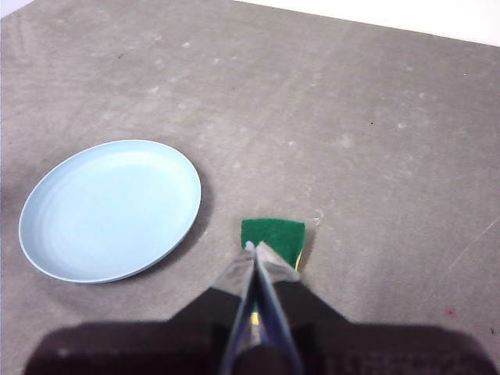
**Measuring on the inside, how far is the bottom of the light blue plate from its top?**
0.016 metres

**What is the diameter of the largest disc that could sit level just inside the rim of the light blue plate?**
0.191 metres

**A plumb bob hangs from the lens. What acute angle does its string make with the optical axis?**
39°

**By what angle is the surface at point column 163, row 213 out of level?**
2°

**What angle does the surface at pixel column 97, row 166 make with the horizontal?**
22°

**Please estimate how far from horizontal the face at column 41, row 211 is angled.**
23°

